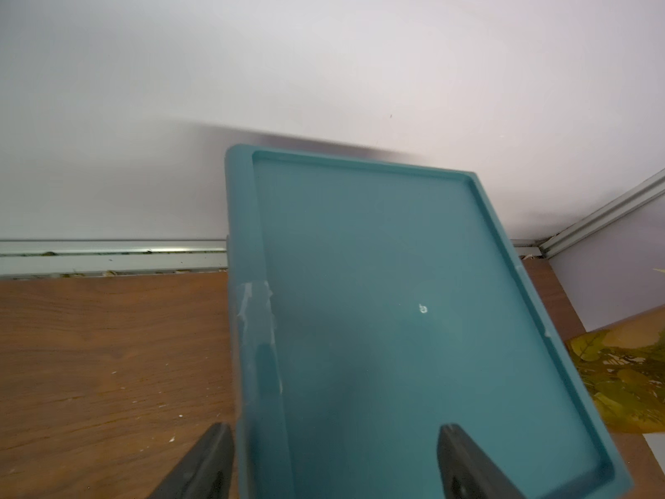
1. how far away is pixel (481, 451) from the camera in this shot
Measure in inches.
Roughly 2.9 in
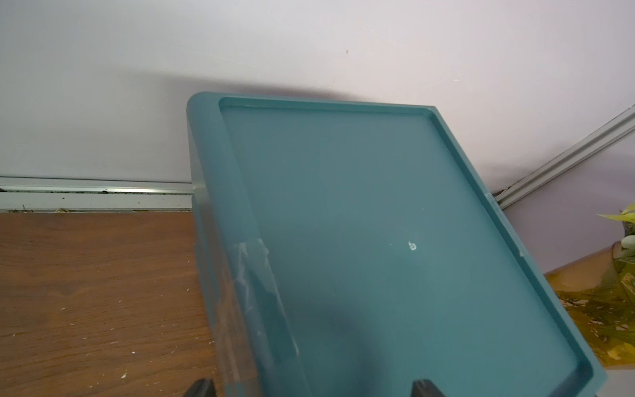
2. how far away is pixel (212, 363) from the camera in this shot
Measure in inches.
Roughly 10.3 in
